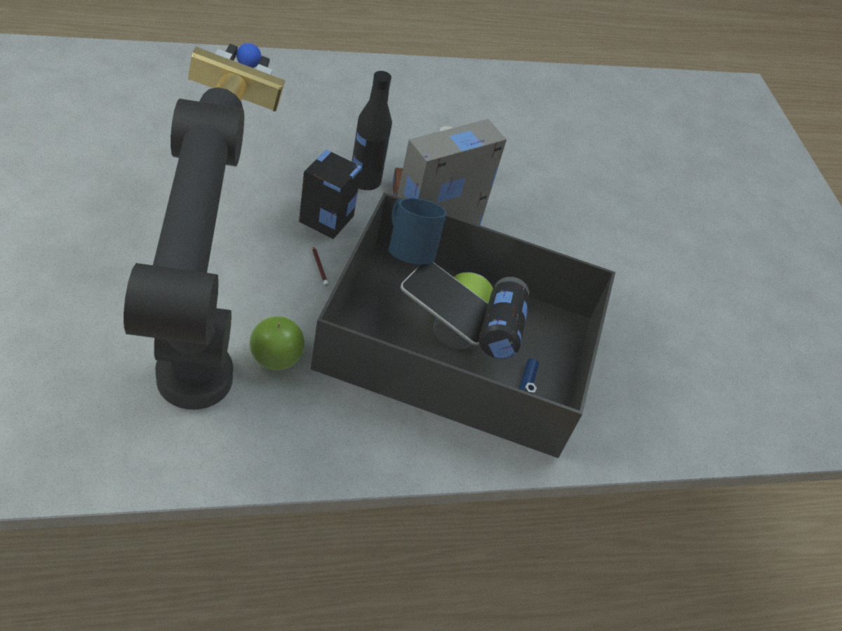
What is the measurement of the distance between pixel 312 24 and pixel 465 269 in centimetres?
188.0

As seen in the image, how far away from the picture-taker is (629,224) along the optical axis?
176.2cm

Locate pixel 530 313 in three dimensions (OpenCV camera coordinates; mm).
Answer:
(185, -4, 1570)

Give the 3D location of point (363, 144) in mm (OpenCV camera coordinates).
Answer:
(-101, -299, 1622)

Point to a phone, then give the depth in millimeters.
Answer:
(447, 300), 1439 millimeters

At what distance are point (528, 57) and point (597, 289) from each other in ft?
6.361

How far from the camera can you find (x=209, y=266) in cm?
151.8

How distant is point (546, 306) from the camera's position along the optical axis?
1.586 meters

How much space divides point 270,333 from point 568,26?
2471 mm

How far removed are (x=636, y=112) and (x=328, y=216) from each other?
802mm

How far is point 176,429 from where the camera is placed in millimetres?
1316

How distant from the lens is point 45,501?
1.214m

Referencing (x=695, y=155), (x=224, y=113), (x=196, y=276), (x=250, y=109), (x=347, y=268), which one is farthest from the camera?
(x=695, y=155)

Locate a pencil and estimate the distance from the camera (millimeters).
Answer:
(320, 266), 1549 millimeters

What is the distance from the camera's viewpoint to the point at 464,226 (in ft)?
4.991

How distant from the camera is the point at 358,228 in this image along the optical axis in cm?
163.2

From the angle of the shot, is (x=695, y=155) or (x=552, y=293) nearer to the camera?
(x=552, y=293)

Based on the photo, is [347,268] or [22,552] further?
[22,552]

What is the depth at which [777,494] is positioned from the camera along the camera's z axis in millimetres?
2247
